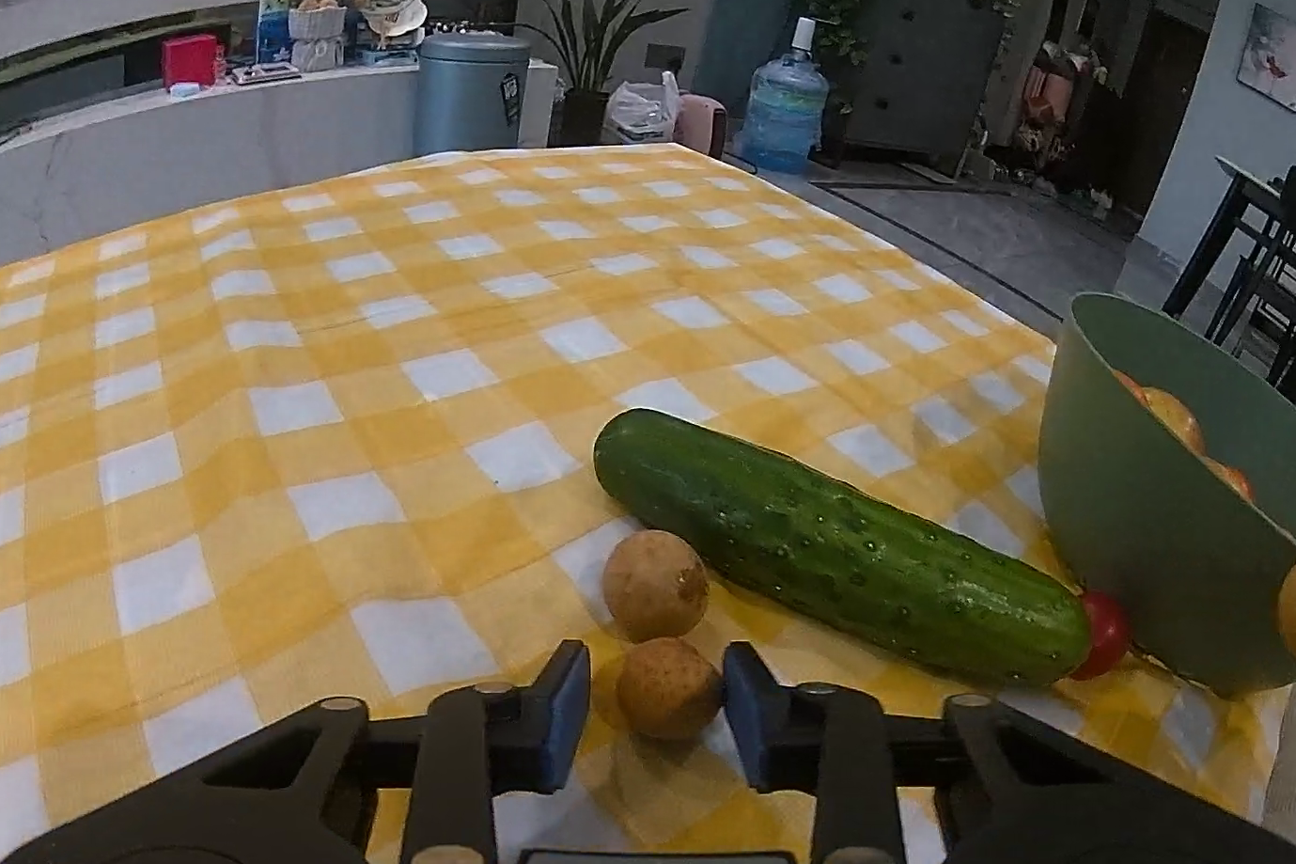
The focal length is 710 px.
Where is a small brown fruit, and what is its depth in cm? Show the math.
Position in the image: (666, 688)
Edges: (668, 637), (668, 743)
Size in pixels = 743 - 637 = 106 px
True size ≈ 2.5 cm
Depth = focal length · true size / size in pixels = 710 · 2.5 / 106 = 16.7 cm
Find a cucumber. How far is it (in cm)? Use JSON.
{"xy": [843, 549], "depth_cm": 18.2}
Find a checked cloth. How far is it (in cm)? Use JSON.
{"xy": [276, 430], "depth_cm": 21.3}
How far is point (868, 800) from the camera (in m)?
0.070
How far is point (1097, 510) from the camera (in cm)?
20.5
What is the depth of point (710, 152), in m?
2.003
